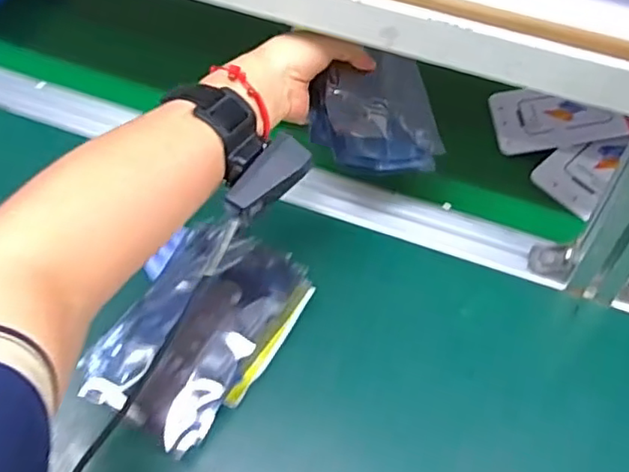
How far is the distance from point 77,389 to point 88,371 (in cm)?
1.2

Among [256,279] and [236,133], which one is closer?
[236,133]

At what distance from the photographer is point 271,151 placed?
0.431 m

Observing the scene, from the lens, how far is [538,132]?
583 millimetres

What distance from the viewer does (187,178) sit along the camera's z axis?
39.2 cm

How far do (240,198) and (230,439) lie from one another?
6.59 inches

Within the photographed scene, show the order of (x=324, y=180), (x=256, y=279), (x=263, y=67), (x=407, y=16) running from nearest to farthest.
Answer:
(x=407, y=16)
(x=263, y=67)
(x=256, y=279)
(x=324, y=180)

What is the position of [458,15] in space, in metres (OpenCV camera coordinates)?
(0.099, -0.152, 0.385)

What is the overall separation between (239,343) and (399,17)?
0.861 ft

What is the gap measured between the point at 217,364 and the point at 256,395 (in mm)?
36

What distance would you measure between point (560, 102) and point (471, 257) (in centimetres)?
20.7

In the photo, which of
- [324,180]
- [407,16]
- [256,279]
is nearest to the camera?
[407,16]

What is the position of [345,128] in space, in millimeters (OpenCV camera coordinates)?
(26, -87, 468)

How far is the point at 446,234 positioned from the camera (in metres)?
0.549

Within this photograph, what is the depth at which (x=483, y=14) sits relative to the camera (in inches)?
14.99

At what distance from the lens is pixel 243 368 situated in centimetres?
46.2

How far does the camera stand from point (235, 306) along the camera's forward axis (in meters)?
0.482

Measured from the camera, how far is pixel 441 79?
0.654 metres

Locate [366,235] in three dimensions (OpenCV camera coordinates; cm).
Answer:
(4.9, -0.3, 53.5)

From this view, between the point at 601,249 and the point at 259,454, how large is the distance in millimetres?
288

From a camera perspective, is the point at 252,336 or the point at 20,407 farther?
the point at 252,336

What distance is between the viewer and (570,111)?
0.583m

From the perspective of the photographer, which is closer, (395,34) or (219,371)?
(395,34)
